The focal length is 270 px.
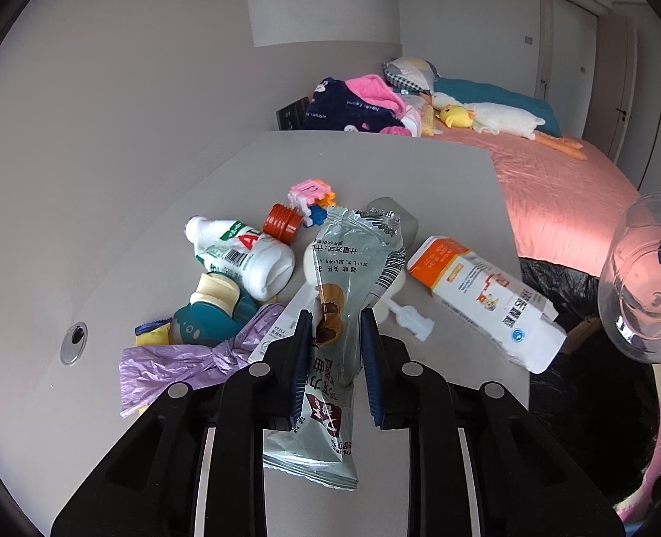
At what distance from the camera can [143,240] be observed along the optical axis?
1.063 ft

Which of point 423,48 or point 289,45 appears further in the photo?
point 423,48

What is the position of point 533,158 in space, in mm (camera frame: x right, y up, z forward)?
(1037, 559, 987)

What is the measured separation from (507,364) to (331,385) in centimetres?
15.4

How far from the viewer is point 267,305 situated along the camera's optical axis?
8.27 inches

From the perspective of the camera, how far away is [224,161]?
466mm

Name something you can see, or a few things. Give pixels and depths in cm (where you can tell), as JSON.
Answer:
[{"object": "grey desk", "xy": [423, 166], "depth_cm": 38.0}, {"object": "bin", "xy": [587, 373]}, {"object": "white milk bottle", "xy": [246, 254], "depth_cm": 22.0}, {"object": "purple plastic bag", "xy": [194, 360], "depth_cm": 17.6}, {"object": "pink sheet", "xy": [561, 187], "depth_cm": 80.6}, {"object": "teal toy case", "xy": [215, 313], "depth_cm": 18.6}]

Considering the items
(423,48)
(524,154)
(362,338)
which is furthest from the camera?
(423,48)

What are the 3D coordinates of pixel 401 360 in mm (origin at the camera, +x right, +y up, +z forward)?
(24, -31, 84)

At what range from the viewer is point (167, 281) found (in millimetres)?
263

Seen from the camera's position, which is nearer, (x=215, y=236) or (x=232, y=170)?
(x=215, y=236)

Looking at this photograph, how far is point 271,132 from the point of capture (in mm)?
556

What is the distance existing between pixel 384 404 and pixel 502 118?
5.751 feet

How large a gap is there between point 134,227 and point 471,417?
1.416ft

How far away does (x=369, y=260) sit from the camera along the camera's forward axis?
12.2 cm

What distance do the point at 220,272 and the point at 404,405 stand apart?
179mm

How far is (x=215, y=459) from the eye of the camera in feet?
0.148

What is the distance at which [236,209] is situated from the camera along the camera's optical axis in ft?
1.123
